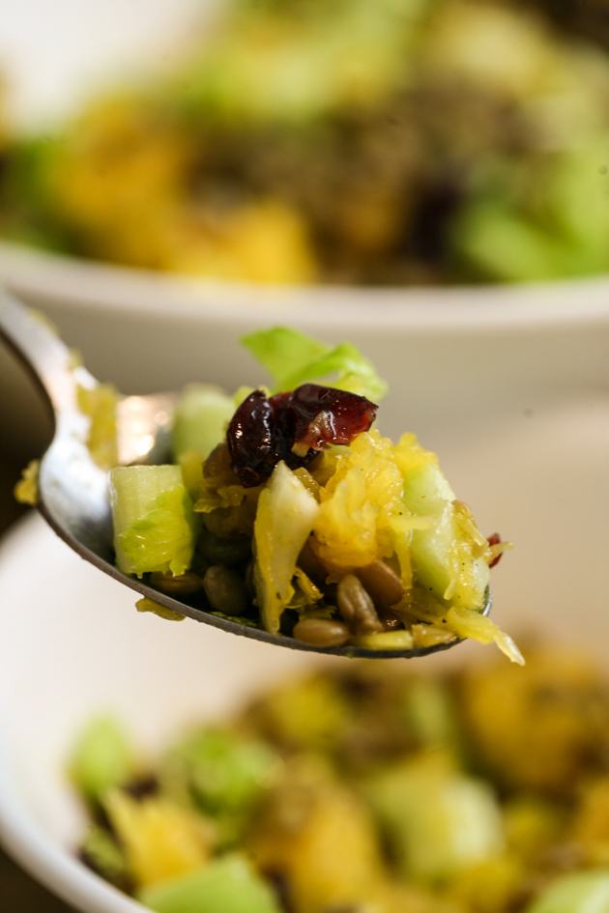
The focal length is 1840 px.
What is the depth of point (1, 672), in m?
0.28
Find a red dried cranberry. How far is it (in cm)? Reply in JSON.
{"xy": [292, 428], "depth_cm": 22.3}
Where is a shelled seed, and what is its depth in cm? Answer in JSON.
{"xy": [357, 606], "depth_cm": 21.8}
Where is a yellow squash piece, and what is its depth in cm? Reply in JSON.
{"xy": [158, 837], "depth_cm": 27.5}
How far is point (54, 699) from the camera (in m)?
0.29
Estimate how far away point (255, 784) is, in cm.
29.6
